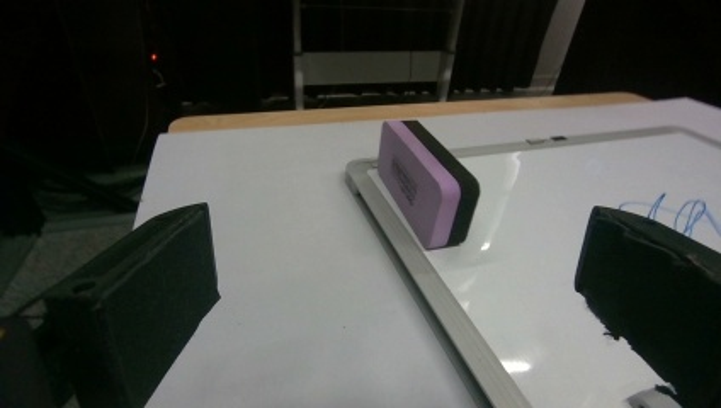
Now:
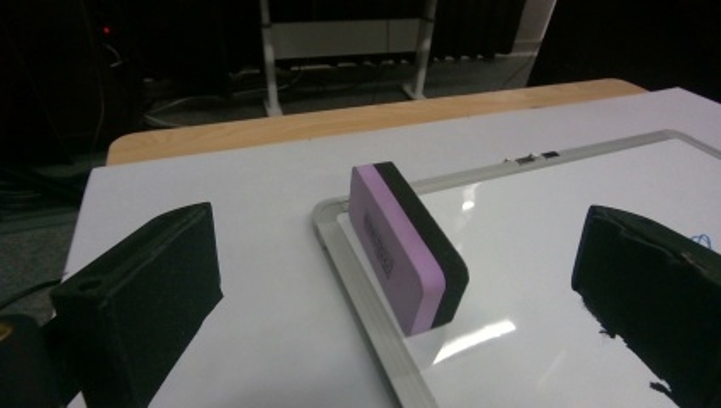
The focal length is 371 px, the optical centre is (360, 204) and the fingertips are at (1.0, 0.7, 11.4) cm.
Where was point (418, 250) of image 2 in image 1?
[438, 170]
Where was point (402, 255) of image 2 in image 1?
[424, 174]
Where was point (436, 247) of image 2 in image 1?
[452, 169]
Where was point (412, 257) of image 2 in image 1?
[433, 174]
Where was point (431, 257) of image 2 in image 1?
[448, 174]
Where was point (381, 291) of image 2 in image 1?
[405, 220]
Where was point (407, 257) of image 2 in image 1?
[429, 174]
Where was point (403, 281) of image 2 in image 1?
[425, 198]
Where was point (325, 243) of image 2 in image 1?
[357, 188]
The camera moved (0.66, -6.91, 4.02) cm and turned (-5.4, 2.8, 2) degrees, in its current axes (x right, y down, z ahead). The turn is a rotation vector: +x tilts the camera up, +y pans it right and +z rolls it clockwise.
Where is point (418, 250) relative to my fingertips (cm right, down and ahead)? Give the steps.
In image 1: (438, 170)
Lens distortion: small
With the camera's turn undone = (438, 170) rotated by (5.4, -2.8, -2) degrees = (418, 132)
Parallax in y = 132 - 250 = -118 px
Pixels from centre = 132 - 204 = -72 px
Depth = (focal length * move down - pixels from centre * move ahead) / parallax = (371 * (-6.91) - (-72) * 4.02) / (-118) = (-2563.61 - (-289.44)) / (-118) = -2274.17 / (-118) = 19.3 cm
Right of the camera = (x - centre x) * depth / focal length = (418 - 360) * 19.3 / 371 = 3.0 cm
Down from the camera = (y - centre y) * depth / focal length = (250 - 204) * 19.3 / 371 = 2.4 cm
Offset = (right, down, depth) - fingertips = (3.0, 2.4, 19.3) - (1.0, 0.7, 11.4) = (2.0, 1.7, 7.9) cm
Between the fingers? no
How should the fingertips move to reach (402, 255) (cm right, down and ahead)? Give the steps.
In image 1: (424, 174)
Lens distortion: small
With the camera's turn undone = (424, 174) rotated by (5.4, -2.8, -2) degrees = (404, 137)
Parallax in y = 137 - 255 = -118 px
Pixels from centre = 137 - 204 = -67 px
Depth = (focal length * move down - pixels from centre * move ahead) / parallax = (371 * (-6.91) - (-67) * 4.02) / (-118) = (-2563.61 - (-269.34)) / (-118) = -2294.27 / (-118) = 19.4 cm
Right of the camera = (x - centre x) * depth / focal length = (402 - 360) * 19.4 / 371 = 2.2 cm
Down from the camera = (y - centre y) * depth / focal length = (255 - 204) * 19.4 / 371 = 2.7 cm
Offset = (right, down, depth) - fingertips = (2.2, 2.7, 19.4) - (1.0, 0.7, 11.4) = (1.2, 2.0, 8.0) cm
Between the fingers? no
